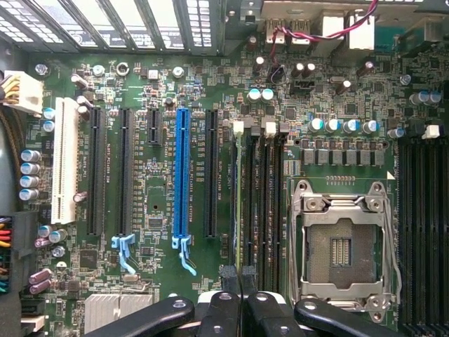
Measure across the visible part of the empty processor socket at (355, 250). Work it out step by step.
Actual span ≈ 7.0 cm
Endpoints: (301, 249), (393, 252)
Span in pixels = √((393 - 301)² + (252 - 249)²) = 92 px
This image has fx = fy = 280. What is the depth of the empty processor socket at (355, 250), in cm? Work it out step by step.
Distance from the camera = focal length · actual span / span in pixels = 280 · 7.0 / 92 = 21.3 cm
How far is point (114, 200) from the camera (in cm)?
20.2
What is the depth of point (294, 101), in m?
0.208
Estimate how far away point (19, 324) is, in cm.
17.3
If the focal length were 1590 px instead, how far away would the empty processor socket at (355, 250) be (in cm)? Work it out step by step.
Distance from the camera = focal length · actual span / span in pixels = 1590 · 7.0 / 92 = 121.0 cm
